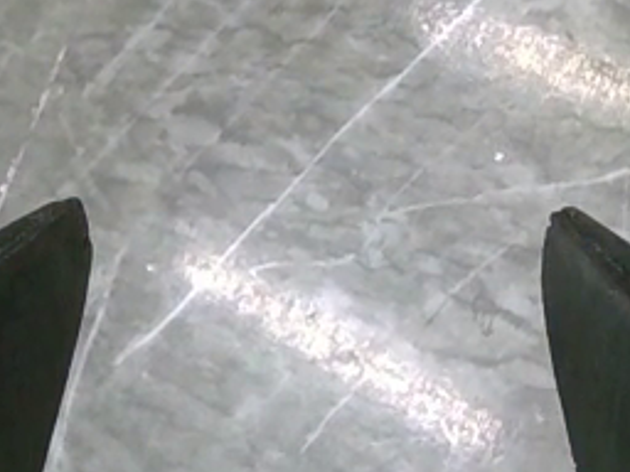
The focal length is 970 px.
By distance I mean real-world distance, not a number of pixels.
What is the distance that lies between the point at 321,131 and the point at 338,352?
84mm

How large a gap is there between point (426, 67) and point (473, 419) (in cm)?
12.6

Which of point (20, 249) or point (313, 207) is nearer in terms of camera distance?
point (20, 249)

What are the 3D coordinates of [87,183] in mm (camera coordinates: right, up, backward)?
(-101, 24, -432)

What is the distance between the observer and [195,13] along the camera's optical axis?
1.339 feet

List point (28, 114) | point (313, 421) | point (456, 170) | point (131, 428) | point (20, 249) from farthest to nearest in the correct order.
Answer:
point (28, 114), point (131, 428), point (313, 421), point (456, 170), point (20, 249)

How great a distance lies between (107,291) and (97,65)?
0.331 feet

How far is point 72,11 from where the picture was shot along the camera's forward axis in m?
0.442

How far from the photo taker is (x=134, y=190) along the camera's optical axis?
0.419 meters

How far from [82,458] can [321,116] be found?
17.8 cm

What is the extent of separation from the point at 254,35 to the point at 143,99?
60 millimetres

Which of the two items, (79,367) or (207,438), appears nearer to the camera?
(207,438)

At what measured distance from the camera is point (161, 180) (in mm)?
412

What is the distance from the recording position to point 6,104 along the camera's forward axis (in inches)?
18.06

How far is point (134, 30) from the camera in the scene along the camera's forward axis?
0.424 metres

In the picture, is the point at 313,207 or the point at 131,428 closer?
the point at 313,207

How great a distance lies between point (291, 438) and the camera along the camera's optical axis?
1.235ft

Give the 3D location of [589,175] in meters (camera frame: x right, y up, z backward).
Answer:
(0.093, 0.021, -0.325)

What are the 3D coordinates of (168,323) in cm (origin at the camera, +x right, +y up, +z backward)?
(-6.0, -3.5, -40.7)

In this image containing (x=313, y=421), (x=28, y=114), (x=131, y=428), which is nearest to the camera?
(x=313, y=421)

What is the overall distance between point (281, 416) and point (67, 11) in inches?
8.28

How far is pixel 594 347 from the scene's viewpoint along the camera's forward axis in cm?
11.9

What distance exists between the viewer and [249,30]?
0.394 m
